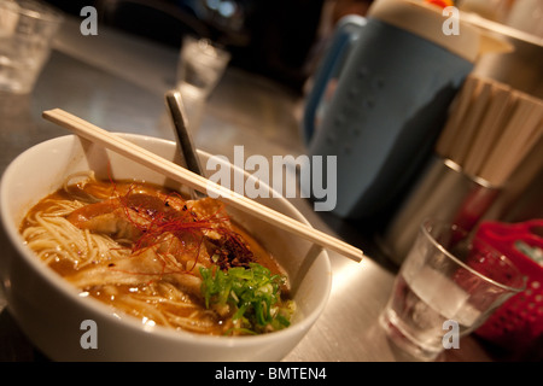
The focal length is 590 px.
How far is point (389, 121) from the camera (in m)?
0.501
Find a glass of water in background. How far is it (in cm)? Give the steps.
Pixel: (445, 290)
Edges: (393, 343), (489, 246)
Size in pixels = sqrt((489 - 393)**2 + (343 - 246)**2) = 136 px
Real size ~ 9.7 cm
Depth = focal length * real size / size in pixels = 590 * 9.7 / 136 = 42.1 cm
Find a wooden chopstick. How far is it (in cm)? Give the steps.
Pixel: (197, 181)
Edges: (45, 111), (361, 258)
Size in pixels = sqrt((361 - 45)**2 + (258 - 111)**2) = 349 px
Real size ~ 19.4 cm
Depth = focal length * real size / size in pixels = 590 * 19.4 / 349 = 32.8 cm
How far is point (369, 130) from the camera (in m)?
0.508
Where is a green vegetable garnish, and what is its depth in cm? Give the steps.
Pixel: (247, 297)
Edges: (200, 273), (288, 317)
Size in pixels = sqrt((288 - 200)**2 + (317 - 273)**2) = 98 px
Real size ~ 5.1 cm
Depth = focal length * real size / size in pixels = 590 * 5.1 / 98 = 30.7 cm
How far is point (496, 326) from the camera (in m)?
0.460
